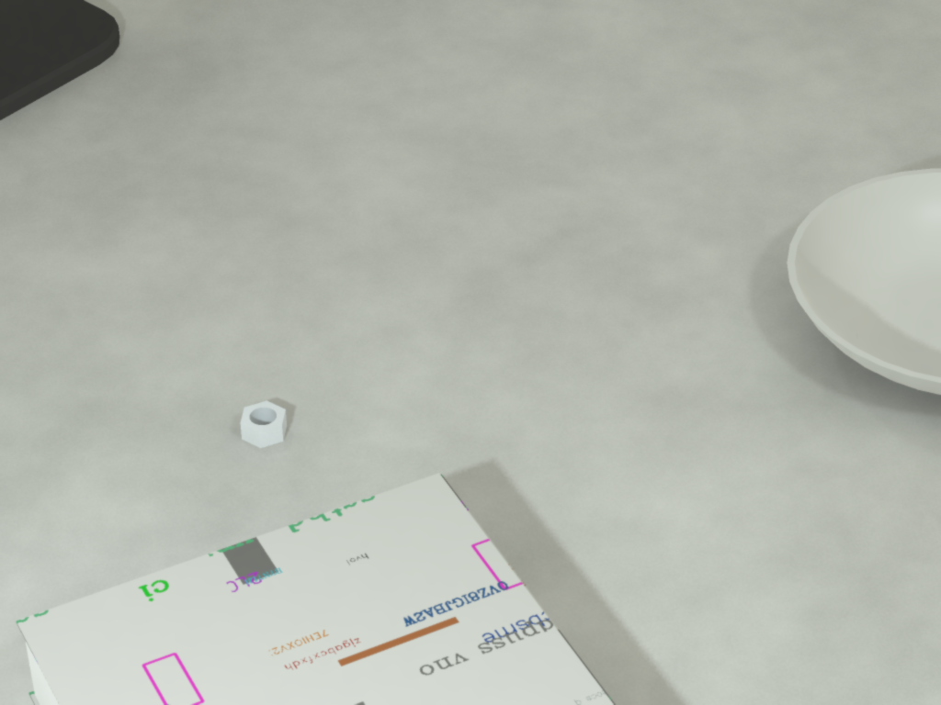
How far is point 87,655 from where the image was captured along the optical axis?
838mm

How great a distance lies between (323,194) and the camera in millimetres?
1100

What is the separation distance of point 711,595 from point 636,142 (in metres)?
0.284

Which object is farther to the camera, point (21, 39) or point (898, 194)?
point (21, 39)

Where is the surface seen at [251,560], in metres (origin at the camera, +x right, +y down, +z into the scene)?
(-0.075, 0.071, 0.872)

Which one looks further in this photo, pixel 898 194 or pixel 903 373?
pixel 898 194

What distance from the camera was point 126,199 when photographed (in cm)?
109.9

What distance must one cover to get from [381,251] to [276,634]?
262 mm

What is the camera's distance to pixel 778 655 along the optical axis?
883 mm

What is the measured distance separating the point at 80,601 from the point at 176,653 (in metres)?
0.042

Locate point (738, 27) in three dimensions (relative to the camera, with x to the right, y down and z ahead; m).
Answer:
(0.126, -0.153, 1.199)

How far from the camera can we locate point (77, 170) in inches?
43.94

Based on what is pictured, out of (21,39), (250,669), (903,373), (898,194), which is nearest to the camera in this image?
(250,669)

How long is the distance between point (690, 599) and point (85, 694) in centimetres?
21.9

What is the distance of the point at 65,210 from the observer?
1093mm

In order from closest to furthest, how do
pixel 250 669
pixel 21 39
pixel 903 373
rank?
pixel 250 669 < pixel 903 373 < pixel 21 39

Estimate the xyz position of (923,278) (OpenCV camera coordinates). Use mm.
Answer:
(185, -30, 1041)

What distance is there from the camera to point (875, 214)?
1.048m

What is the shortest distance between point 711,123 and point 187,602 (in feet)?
1.291

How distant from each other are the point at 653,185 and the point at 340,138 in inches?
5.61

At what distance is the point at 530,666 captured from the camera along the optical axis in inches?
32.73

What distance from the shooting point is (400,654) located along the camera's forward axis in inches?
32.94

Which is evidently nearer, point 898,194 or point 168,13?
point 898,194
